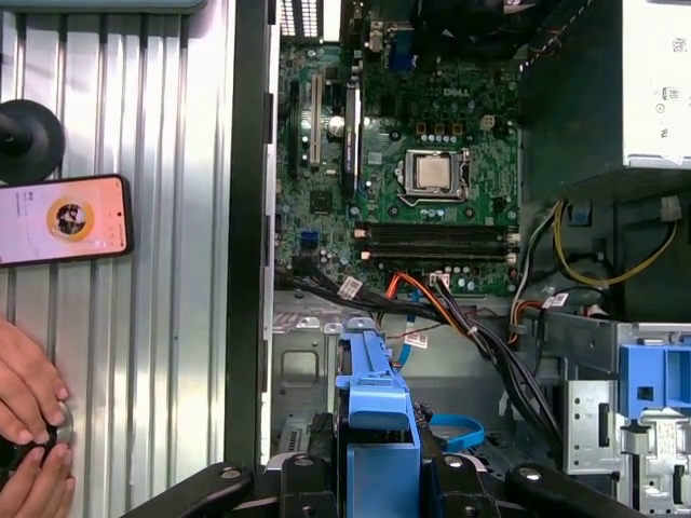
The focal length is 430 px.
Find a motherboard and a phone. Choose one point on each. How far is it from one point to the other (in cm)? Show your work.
Motherboard: pixel (400, 157), depth ≈ 42.1 cm
Phone: pixel (76, 218), depth ≈ 40.8 cm
Difference in the image plane ≈ 31.9 cm
Depth difference = 42.1 - 40.8 = 1.3 cm
Straight-line distance = √(difference in the image plane² + depth difference²) = √(31.9² + 1.3²) = 31.9 cm
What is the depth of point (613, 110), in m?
0.30
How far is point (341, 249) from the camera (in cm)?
41.5
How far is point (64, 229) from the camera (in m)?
0.41
